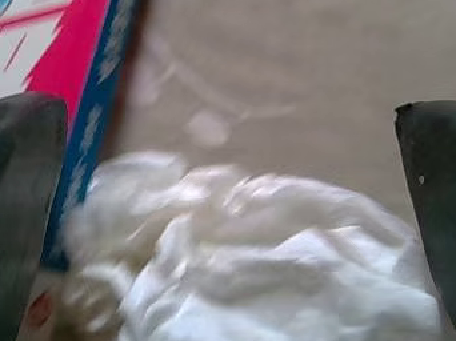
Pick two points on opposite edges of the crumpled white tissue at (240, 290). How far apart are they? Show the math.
Actual size ≈ 6.7 cm
Edge pixels: (70, 259), (443, 327)
Size in the image = √((443 - 70)² + (327 - 259)²) = 379 px
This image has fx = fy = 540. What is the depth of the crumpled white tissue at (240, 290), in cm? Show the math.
Distance = focal length · actual size / size in the image = 540 · 6.7 / 379 = 9.5 cm
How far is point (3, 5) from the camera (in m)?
0.13
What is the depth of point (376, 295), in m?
0.09
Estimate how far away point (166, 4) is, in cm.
14.1
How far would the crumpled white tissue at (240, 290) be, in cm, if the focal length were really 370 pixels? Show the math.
Distance = focal length · actual size / size in the image = 370 · 6.7 / 379 = 6.5 cm
